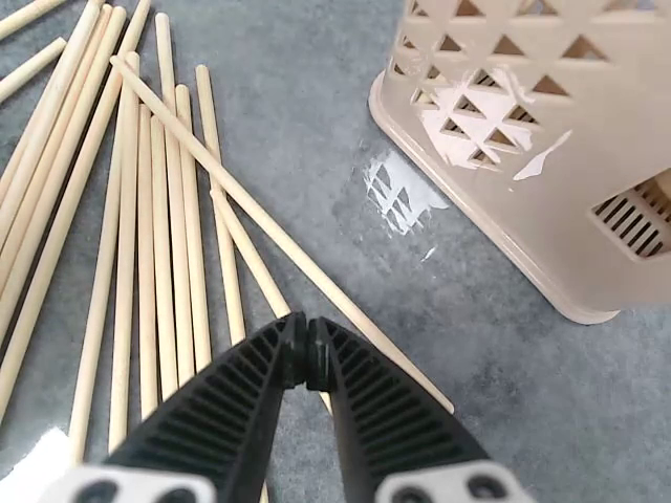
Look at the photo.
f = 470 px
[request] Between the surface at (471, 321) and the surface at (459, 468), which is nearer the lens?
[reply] The surface at (459, 468)
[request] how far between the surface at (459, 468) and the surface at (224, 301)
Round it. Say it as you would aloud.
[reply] Thirteen centimetres
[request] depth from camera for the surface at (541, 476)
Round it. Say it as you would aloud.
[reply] Nineteen centimetres
